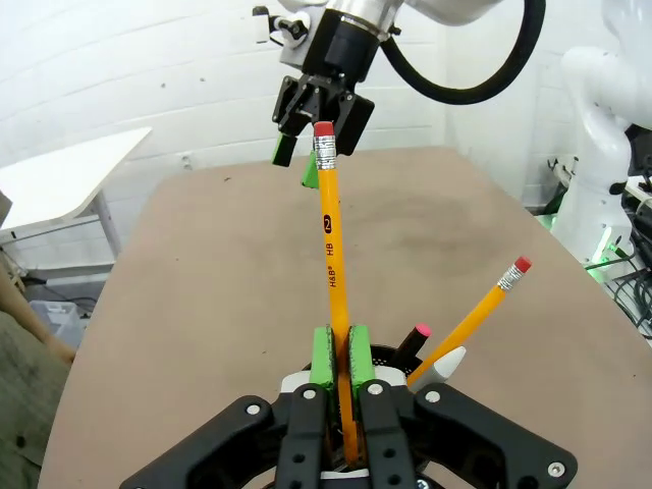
(1) Camera distance of the spot at pixel (44, 140)? Round it.
Solution: Roughly 1.30 m.
(2) How much farther from the viewer is the spot at pixel (621, 91) than the spot at pixel (287, 422)? Round it.
Solution: About 0.31 m further away.
(3) Taking depth into account, what's the distance between the spot at pixel (125, 45) and the spot at pixel (44, 140)? Round it.
Solution: It comes to 0.60 m.
(4) Can you tell how far the spot at pixel (180, 315) is from the camera? Round it.
Solution: 0.35 m from the camera.
(5) Verify: the spot at pixel (589, 30) has smaller depth from the camera than the spot at pixel (125, 45). Reply YES or NO.
Solution: NO
(6) I need the actual distance from the spot at pixel (621, 91) to the spot at pixel (589, 30), not the on-screen one. Round it.
Solution: It comes to 1.67 m.
(7) How far does the spot at pixel (249, 57) lie from the point of view of this shot? Round it.
Solution: Maybe 1.31 m.
